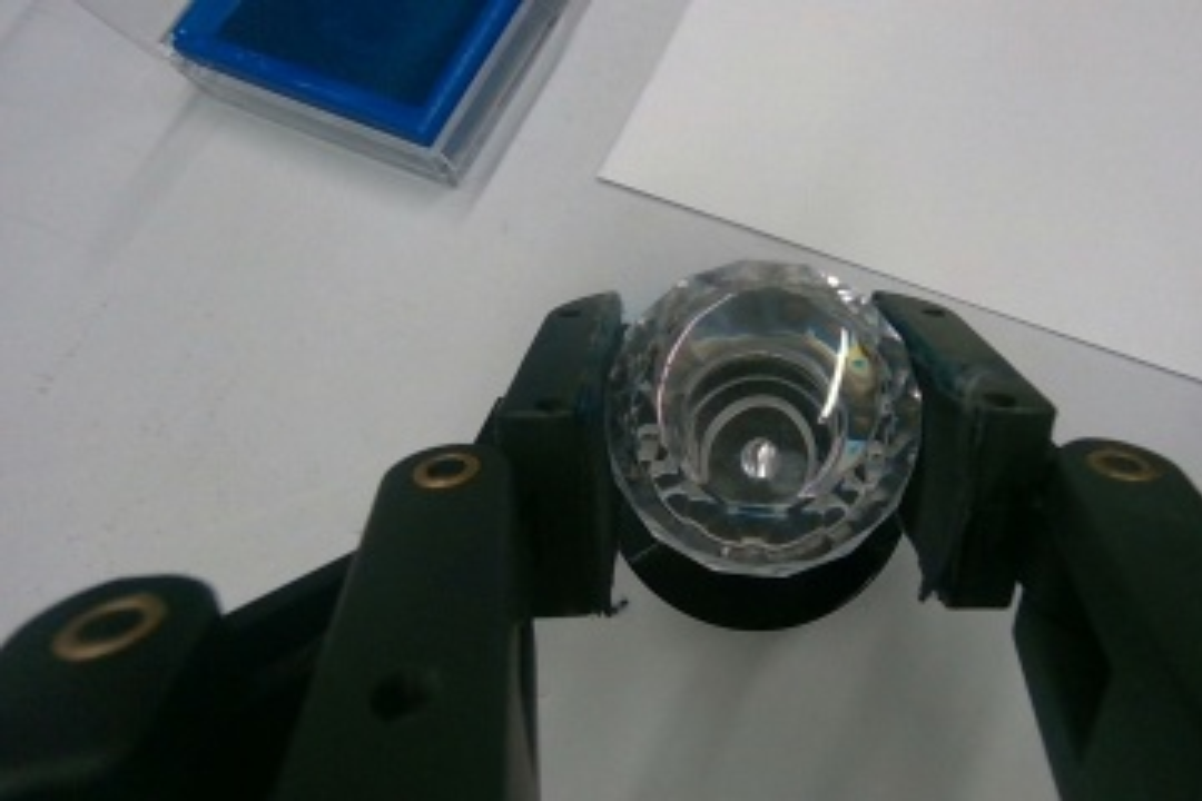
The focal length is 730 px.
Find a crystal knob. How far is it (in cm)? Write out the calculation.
Position in the image: (762, 392)
Edges: (751, 571), (774, 265)
Span in pixels = sqrt((774 - 751)^2 + (571 - 265)^2) = 307 px
True span ≈ 4.2 cm
Distance from the camera = focal length * true span / span in pixels = 730 * 4.2 / 307 = 10.0 cm
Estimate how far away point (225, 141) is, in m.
0.195
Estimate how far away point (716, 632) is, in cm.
14.5
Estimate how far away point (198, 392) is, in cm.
17.4
